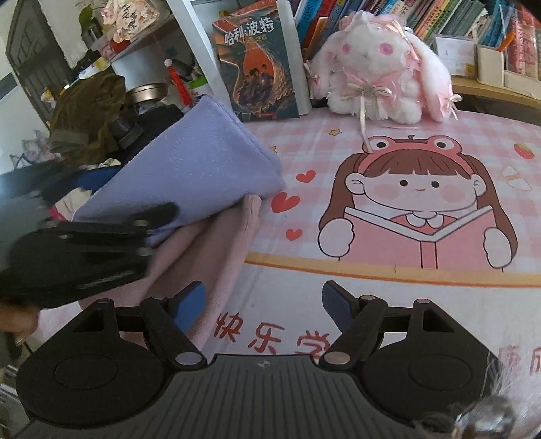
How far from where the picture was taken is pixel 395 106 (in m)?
0.299

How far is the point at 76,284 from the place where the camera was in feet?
0.372

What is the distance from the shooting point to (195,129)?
0.182m

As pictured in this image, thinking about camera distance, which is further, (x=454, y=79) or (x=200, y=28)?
(x=200, y=28)

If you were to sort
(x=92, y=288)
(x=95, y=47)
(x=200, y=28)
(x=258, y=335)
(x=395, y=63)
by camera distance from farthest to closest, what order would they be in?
1. (x=95, y=47)
2. (x=200, y=28)
3. (x=395, y=63)
4. (x=258, y=335)
5. (x=92, y=288)

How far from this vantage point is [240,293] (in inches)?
9.15

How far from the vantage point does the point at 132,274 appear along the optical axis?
0.467ft

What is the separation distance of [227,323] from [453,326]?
18.8 cm

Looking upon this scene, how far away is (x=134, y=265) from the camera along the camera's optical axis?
5.54 inches

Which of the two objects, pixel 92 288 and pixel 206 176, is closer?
pixel 92 288

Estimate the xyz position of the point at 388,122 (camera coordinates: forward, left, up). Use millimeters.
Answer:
(329, -192, 157)

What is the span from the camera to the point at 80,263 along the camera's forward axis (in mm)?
118

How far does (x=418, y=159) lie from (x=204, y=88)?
21.36 inches

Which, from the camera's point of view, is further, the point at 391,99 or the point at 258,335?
the point at 391,99

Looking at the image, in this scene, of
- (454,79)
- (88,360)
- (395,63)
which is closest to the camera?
(88,360)

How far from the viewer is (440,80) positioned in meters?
0.245

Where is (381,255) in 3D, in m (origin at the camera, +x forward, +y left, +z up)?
(0.205, -0.105, -0.026)

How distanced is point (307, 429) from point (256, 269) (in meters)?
0.211

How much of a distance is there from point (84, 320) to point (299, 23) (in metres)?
0.551

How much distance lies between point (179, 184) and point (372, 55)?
0.996 ft

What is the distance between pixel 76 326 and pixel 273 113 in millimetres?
455

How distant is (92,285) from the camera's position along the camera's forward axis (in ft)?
0.394

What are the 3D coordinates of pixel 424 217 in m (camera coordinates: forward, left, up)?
(0.212, -0.158, 0.008)
